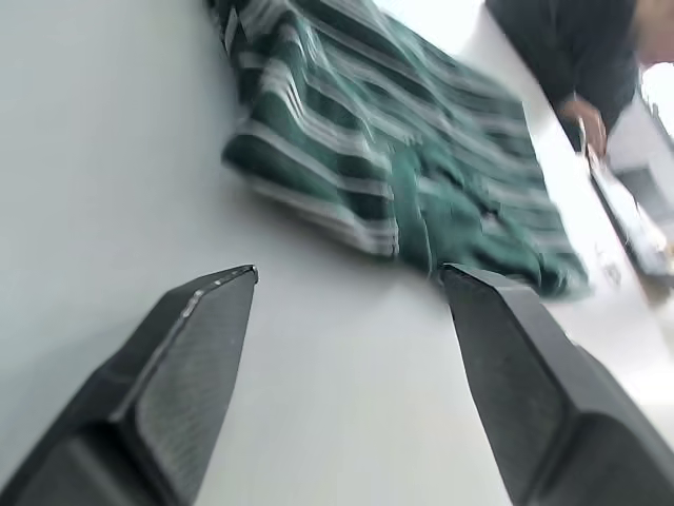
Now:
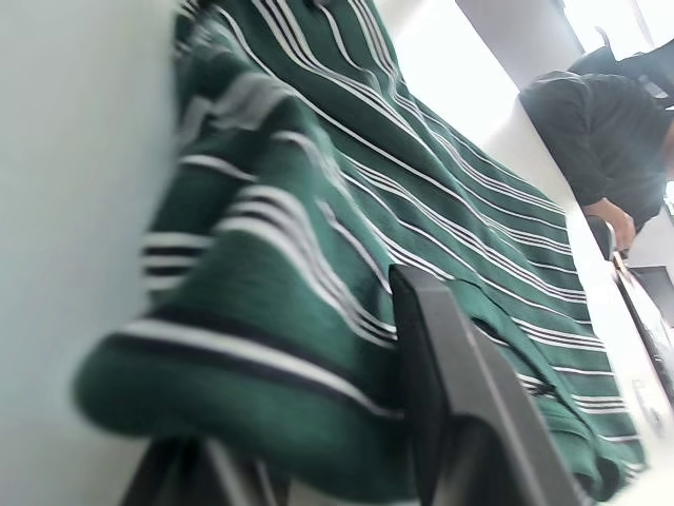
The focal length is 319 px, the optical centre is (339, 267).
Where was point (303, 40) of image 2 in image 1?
out of view
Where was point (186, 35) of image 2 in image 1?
out of view
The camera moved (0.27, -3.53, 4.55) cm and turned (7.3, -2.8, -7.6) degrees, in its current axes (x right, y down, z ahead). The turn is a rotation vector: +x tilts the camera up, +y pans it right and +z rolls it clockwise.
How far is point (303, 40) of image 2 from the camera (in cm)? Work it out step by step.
Match in image 1: out of view, so can't triangulate
Depth: about 15.2 cm
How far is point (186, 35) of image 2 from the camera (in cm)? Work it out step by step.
Match in image 1: out of view, so can't triangulate
Depth: about 11.9 cm
